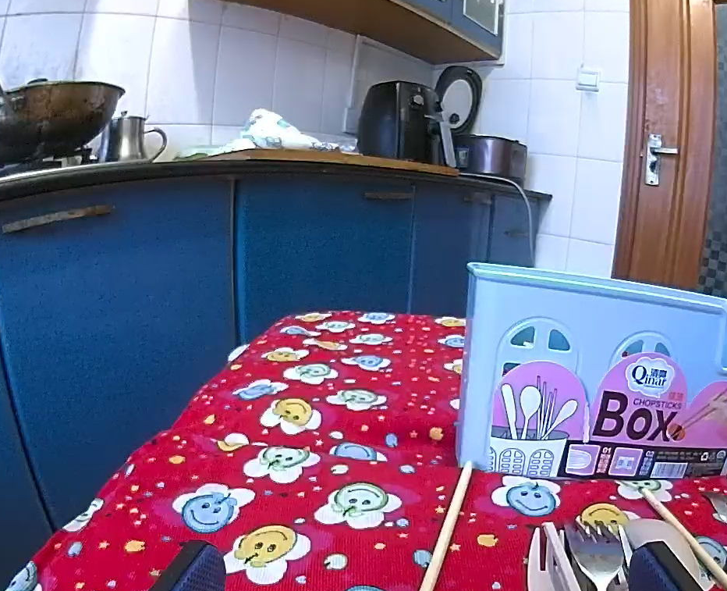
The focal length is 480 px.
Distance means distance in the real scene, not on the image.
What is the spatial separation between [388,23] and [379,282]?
0.92 m

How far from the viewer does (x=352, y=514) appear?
0.21 metres

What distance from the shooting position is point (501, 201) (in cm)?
139.3

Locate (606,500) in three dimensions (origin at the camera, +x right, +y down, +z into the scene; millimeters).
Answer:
(125, 102, 209)

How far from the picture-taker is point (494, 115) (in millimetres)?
1724

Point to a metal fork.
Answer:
[599, 566]

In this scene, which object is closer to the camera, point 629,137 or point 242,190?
point 242,190

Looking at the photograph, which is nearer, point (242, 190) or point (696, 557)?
point (696, 557)

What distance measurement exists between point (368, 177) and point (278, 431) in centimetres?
73.1

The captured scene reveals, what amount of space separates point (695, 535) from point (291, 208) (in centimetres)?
75.9

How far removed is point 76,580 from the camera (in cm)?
15.1

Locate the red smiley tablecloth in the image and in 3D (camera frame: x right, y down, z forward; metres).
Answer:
(303, 574), at (-0.027, 0.109, 0.168)

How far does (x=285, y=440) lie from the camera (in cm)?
29.3

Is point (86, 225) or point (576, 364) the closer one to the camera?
point (576, 364)

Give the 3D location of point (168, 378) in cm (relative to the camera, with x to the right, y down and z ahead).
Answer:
(-29.9, 11.1, 68.5)

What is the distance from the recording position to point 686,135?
126.2 centimetres

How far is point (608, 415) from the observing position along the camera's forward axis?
230 mm

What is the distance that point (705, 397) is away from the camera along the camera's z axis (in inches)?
8.81

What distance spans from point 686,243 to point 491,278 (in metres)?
1.46
